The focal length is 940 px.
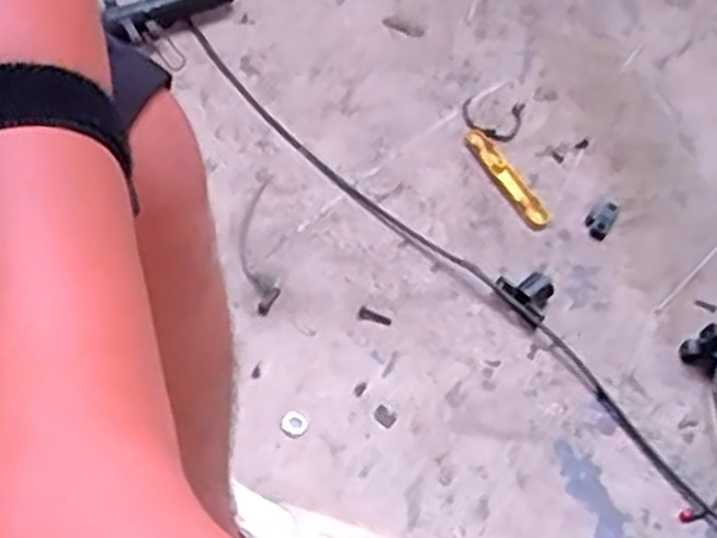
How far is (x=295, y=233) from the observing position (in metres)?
1.017

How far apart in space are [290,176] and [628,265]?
0.383 m

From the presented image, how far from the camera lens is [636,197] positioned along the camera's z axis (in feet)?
3.555

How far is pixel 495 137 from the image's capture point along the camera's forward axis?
1109 mm

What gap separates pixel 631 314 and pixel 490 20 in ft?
1.570

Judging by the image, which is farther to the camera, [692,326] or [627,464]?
[692,326]

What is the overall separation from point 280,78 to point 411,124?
6.64 inches

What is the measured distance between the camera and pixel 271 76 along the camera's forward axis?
113.6 cm

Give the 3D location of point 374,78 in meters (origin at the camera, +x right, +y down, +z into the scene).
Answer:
(0.019, -0.235, 1.157)

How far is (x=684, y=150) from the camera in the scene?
3.704 ft

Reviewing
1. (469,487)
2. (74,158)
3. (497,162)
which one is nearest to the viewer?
(74,158)

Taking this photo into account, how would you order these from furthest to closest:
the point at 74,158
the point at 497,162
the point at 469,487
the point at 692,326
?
the point at 497,162 > the point at 692,326 > the point at 469,487 > the point at 74,158

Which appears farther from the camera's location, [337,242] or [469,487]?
[337,242]

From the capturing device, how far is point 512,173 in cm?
108.2

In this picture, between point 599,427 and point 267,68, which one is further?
point 267,68

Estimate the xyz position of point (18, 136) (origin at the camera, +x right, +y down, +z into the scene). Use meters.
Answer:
(-0.089, -0.035, 0.239)

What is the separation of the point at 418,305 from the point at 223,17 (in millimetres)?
473

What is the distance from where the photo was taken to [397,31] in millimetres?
1209

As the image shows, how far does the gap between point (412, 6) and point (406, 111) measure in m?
0.174

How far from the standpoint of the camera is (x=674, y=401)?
946 mm

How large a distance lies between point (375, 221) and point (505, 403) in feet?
0.796

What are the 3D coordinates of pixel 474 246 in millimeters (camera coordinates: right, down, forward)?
(126, -25, 1029)

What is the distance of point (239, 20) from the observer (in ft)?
3.840
